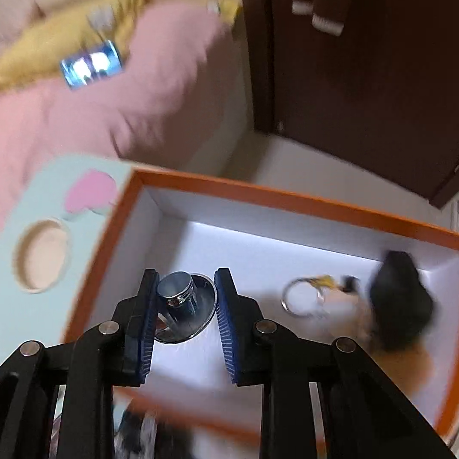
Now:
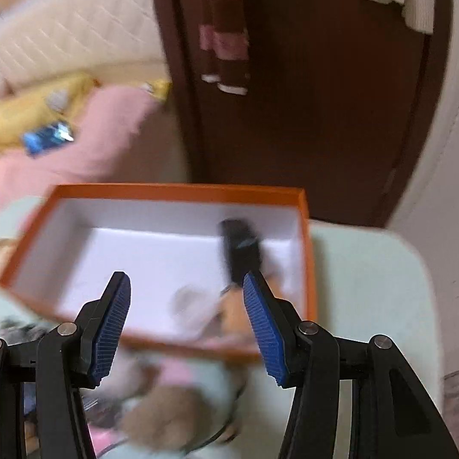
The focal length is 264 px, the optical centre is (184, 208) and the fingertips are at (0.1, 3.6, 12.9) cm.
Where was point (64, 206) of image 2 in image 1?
[146, 195]
